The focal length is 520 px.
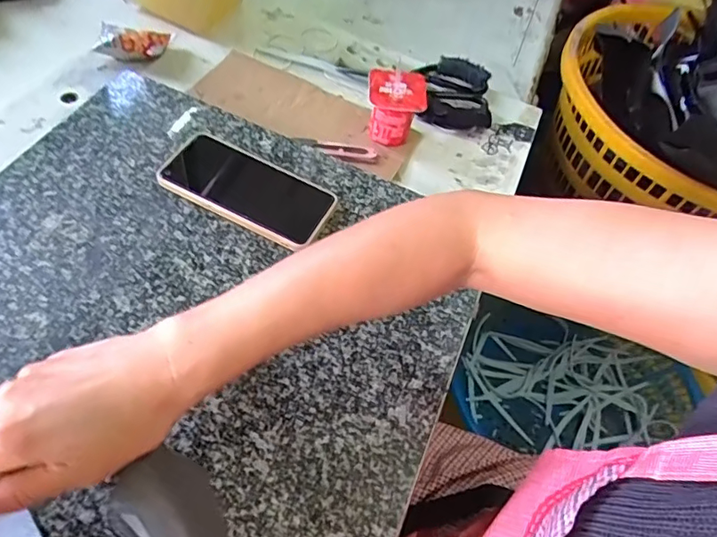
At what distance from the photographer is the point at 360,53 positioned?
2.310 feet

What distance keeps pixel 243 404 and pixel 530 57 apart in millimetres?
695

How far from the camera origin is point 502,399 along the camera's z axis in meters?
1.067

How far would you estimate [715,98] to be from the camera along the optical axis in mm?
620

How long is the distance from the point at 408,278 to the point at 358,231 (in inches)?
1.76

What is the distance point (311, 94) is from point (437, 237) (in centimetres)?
38.5

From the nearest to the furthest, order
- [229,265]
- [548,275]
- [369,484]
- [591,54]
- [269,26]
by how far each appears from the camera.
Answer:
[548,275] → [369,484] → [229,265] → [269,26] → [591,54]

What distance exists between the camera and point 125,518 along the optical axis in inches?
10.82

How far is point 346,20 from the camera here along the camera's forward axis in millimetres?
780

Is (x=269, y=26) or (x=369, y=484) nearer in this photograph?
(x=369, y=484)

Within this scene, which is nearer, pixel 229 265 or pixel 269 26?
pixel 229 265

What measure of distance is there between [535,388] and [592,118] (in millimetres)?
615

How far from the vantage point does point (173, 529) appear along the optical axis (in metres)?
0.289

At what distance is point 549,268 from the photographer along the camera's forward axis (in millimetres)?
302

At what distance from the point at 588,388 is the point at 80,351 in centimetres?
102.4

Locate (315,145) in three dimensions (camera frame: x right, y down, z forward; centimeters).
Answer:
(-4.9, -13.9, 58.2)

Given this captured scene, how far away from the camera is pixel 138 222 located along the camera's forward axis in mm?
475

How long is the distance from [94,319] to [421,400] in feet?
0.894

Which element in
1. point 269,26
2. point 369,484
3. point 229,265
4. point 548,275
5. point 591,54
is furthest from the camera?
point 591,54

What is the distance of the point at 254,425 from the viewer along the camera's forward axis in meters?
0.392

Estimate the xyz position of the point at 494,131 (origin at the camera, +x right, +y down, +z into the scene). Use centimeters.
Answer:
(16.7, -16.9, 63.4)

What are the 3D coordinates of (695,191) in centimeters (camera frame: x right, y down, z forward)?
(40.9, -9.3, 62.7)

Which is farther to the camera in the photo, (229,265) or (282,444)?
(229,265)
